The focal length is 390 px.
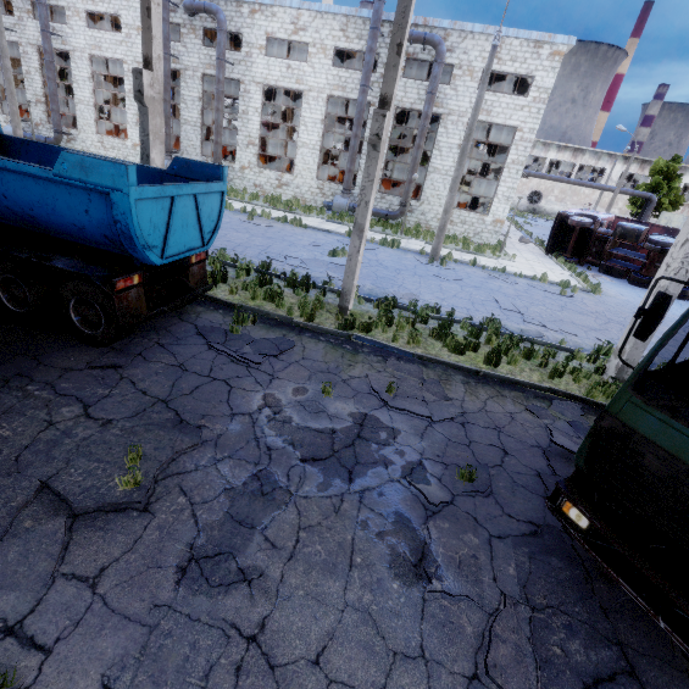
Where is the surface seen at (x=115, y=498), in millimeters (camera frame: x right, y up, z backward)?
(-2571, -1716, -4312)

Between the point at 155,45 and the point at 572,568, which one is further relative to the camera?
the point at 155,45

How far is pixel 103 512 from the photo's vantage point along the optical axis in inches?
167

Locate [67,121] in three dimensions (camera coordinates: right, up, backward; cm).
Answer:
(-2520, 2031, -3460)

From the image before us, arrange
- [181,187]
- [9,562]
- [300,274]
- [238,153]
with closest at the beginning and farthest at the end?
[9,562] → [181,187] → [300,274] → [238,153]

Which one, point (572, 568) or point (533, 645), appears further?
point (572, 568)

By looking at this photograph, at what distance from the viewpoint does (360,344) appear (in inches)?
362

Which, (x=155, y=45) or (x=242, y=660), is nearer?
(x=242, y=660)

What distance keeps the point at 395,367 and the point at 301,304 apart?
3.05 meters

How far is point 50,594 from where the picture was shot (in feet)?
11.4

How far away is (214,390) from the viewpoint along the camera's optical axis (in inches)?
259

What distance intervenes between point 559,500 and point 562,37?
26.5 meters

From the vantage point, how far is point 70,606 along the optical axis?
3411 mm

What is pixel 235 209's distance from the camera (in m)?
21.1

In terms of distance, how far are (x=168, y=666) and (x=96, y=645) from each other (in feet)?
2.07

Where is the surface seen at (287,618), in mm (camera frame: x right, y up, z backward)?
(-545, -2578, -3681)

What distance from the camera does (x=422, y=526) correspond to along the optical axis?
4.92 meters

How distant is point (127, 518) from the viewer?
167 inches

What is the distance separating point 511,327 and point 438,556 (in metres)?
9.15

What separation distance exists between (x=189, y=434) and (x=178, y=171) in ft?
18.4

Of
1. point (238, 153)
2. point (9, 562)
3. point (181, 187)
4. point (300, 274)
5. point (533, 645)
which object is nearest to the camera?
point (9, 562)

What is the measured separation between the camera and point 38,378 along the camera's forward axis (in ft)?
19.7

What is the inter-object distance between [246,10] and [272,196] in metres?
11.1
